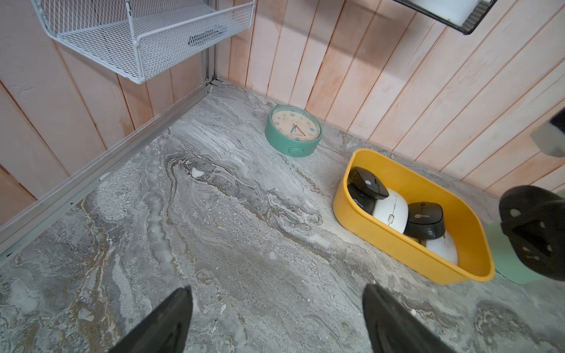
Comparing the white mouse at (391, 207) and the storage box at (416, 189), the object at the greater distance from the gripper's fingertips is the storage box.
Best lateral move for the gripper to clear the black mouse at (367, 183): left.
